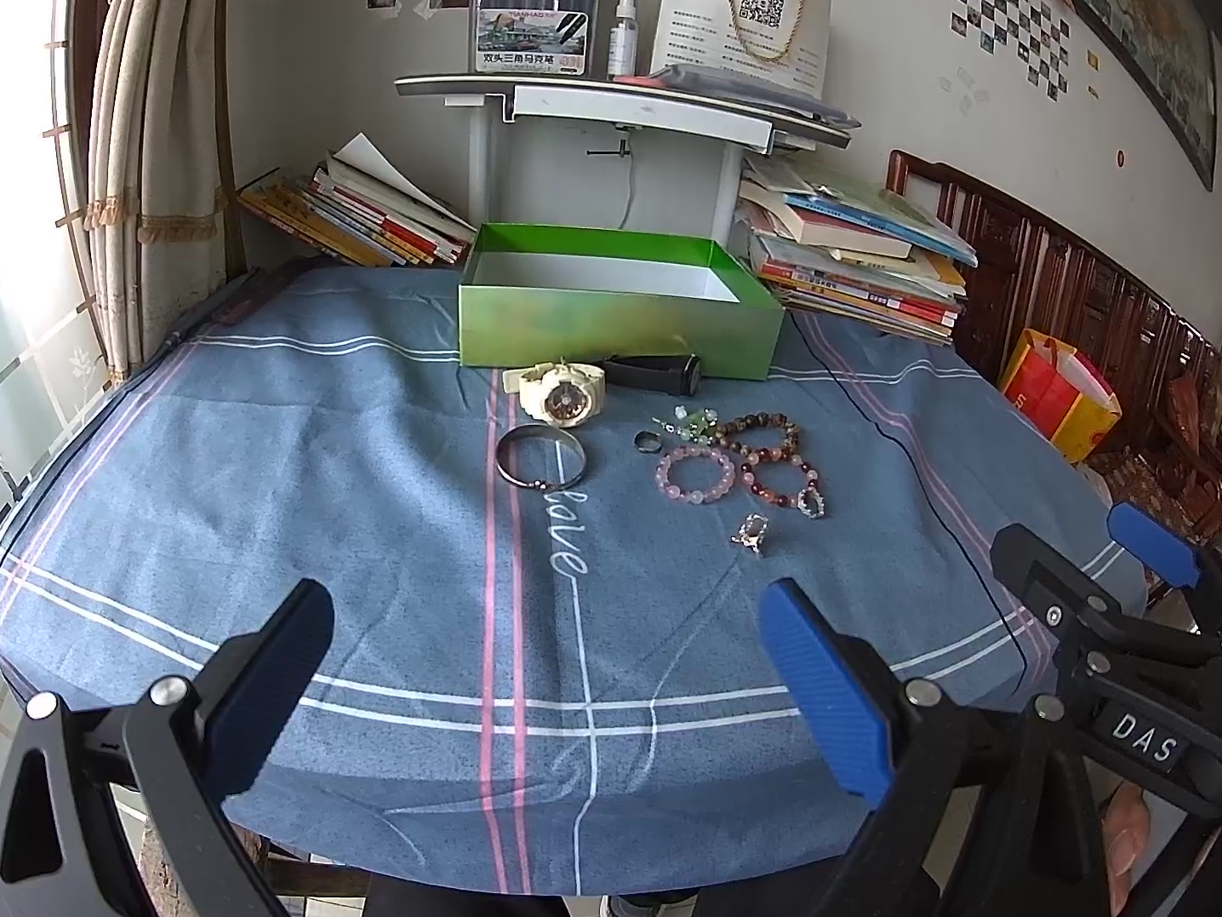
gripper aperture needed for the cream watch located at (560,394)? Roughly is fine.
Something like 6 centimeters.
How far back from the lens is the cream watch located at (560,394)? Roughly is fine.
Approximately 36 centimeters.
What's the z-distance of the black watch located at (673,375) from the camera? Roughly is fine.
40 centimeters, roughly.
